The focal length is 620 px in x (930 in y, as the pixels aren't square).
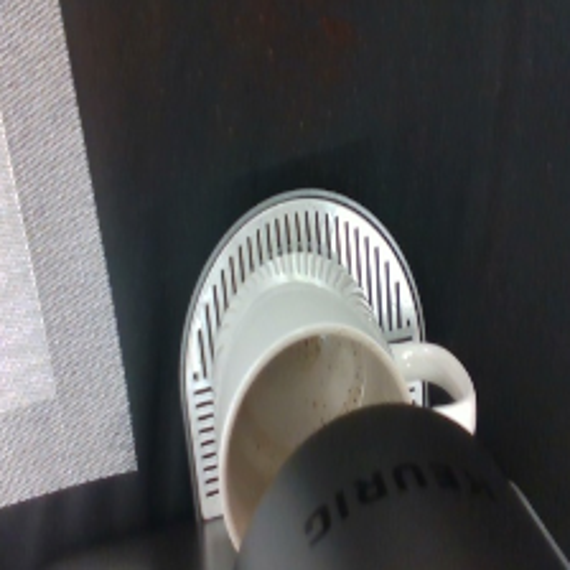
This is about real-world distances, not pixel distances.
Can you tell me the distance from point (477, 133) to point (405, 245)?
63mm

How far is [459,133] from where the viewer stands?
388 millimetres

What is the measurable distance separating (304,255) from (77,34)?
0.151 m

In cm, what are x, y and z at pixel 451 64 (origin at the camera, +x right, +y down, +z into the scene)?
(9.5, -8.9, 38.1)

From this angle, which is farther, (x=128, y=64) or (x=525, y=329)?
(x=525, y=329)

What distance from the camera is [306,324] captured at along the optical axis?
28.5cm

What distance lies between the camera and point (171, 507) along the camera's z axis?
40.2cm

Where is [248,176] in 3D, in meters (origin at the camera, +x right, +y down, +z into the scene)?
(-0.028, -0.044, 0.377)

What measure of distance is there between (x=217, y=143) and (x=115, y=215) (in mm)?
67

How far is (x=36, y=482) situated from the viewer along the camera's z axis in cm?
39.5

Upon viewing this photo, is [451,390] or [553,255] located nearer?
[451,390]

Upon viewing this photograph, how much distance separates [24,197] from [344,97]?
191 millimetres

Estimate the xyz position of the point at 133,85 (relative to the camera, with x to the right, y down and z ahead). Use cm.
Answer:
(-9.2, -7.7, 36.1)

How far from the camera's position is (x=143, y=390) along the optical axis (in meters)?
0.391

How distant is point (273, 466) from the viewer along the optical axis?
372 millimetres

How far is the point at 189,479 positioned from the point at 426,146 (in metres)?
0.205

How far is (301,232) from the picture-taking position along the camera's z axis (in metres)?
0.362

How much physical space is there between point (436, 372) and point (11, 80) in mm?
262

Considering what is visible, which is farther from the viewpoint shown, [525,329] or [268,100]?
[525,329]

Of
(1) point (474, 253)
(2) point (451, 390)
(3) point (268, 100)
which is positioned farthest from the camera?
(1) point (474, 253)

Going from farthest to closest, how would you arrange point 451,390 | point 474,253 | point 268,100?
point 474,253
point 268,100
point 451,390

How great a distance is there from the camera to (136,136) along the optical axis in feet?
1.199

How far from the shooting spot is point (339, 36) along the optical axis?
37.0 centimetres
